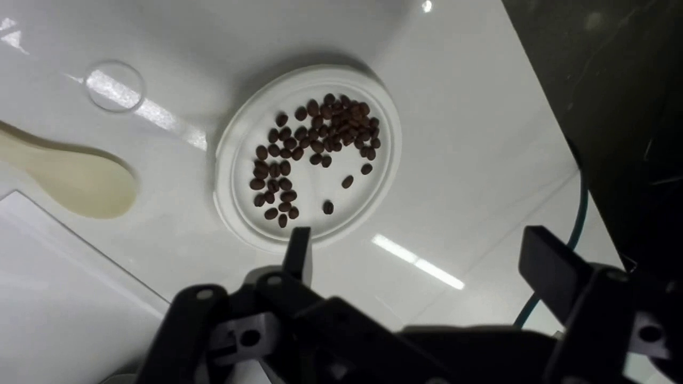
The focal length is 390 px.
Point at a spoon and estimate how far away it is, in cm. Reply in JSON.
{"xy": [90, 181], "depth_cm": 22.2}
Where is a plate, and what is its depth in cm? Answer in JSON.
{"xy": [227, 176], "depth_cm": 25.4}
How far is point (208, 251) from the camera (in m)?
0.29
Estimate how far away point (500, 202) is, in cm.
46.4
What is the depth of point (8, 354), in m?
0.26
